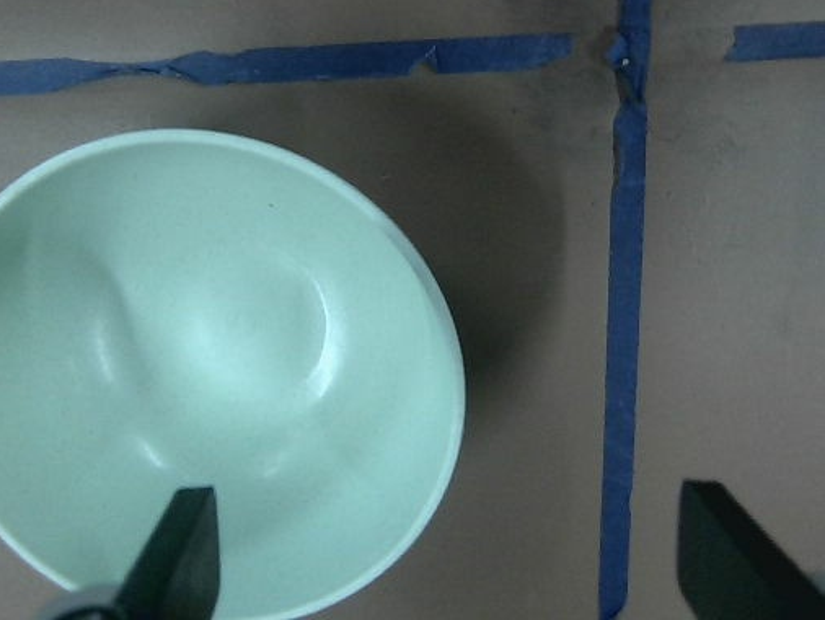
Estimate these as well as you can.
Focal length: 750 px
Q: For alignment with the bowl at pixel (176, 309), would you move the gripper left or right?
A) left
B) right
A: A)
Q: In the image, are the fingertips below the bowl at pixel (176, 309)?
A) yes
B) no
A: A)
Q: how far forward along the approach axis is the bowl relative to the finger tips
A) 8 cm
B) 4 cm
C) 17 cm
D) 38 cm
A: A)
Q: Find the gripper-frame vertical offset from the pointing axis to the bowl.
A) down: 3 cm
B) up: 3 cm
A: B)
